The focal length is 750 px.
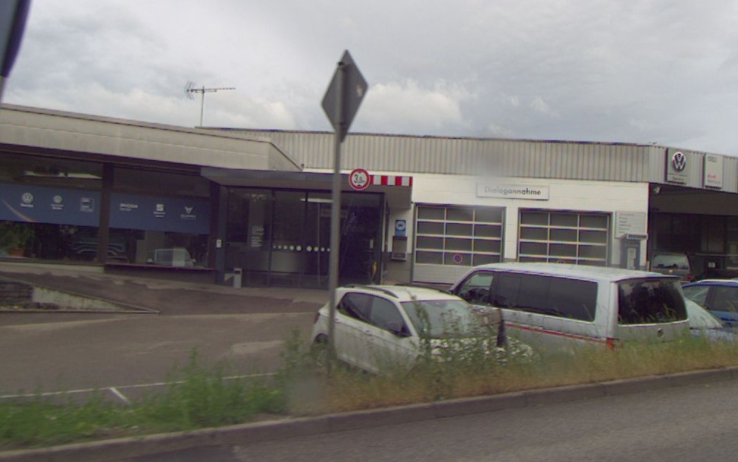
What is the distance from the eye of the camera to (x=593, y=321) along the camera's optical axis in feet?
35.2

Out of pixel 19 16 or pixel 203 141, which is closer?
pixel 19 16

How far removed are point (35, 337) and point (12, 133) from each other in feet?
24.8

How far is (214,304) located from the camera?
1920 centimetres

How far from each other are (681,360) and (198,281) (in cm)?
1686

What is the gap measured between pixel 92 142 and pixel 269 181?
571 cm

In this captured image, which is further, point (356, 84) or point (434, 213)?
point (434, 213)

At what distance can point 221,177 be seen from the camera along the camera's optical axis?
23076 millimetres

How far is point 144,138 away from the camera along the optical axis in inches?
825

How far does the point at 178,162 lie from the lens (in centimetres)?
2317

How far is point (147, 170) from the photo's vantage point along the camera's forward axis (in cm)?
2727

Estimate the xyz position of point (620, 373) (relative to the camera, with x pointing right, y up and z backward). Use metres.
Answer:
(2.49, -1.36, -7.56)

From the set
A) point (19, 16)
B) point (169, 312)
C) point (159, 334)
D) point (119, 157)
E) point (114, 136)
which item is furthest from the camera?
point (119, 157)

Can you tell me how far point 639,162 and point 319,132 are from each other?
1232cm

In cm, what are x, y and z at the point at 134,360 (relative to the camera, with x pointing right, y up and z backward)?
(-399, -212, -1252)

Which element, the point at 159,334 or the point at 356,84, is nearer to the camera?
the point at 356,84

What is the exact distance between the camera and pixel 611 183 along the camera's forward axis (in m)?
29.1

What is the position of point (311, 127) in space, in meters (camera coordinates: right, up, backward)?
(-2.34, 3.97, -29.66)

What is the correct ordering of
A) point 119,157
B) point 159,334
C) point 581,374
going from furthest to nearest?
1. point 119,157
2. point 159,334
3. point 581,374

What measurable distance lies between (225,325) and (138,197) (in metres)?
8.06

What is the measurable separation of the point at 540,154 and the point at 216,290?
1427cm

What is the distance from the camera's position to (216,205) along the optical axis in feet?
78.1

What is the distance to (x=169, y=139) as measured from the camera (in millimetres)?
21292
